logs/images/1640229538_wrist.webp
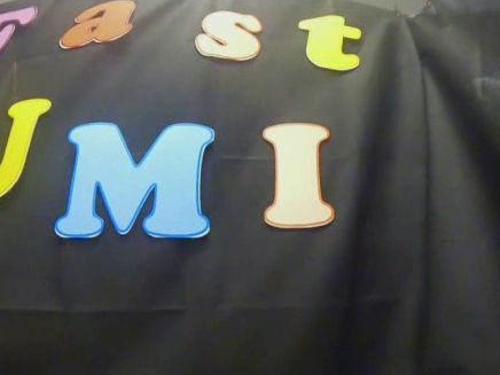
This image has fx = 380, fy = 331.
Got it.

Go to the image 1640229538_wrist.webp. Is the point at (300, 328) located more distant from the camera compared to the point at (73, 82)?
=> No
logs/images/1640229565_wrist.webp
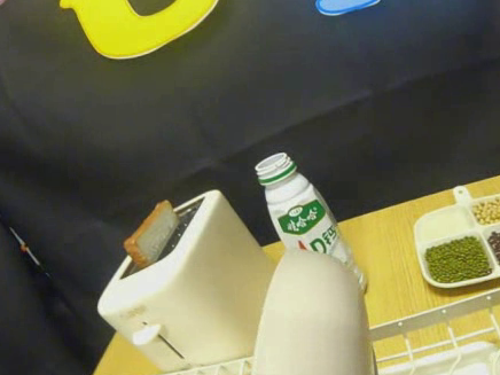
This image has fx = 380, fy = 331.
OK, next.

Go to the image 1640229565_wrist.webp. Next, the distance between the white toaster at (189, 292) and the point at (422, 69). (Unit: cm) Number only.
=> 55.1
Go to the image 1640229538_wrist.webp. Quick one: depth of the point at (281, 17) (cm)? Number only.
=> 110.8
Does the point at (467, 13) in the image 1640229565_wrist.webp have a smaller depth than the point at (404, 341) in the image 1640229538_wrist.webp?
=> Yes
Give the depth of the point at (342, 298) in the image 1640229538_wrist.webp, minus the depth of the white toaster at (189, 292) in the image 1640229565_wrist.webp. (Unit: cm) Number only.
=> 46.7
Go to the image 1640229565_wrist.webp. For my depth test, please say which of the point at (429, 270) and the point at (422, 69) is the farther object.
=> point at (422, 69)
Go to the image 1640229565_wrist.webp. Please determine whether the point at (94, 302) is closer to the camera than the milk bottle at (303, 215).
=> No
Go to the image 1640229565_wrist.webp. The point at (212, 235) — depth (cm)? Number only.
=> 36.9
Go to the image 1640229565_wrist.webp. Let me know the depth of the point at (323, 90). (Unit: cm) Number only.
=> 63.0
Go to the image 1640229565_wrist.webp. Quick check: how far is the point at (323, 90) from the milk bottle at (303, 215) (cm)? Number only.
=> 36.7
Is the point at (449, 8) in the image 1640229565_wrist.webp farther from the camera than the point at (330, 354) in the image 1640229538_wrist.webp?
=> No
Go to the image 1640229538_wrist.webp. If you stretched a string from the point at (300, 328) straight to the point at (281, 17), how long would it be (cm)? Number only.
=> 105.0
